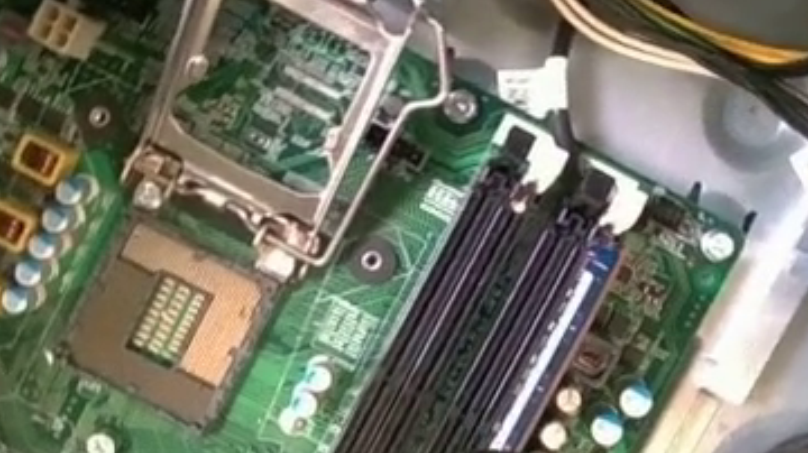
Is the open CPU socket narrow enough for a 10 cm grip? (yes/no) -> Yes.
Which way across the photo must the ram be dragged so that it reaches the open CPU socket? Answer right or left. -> left
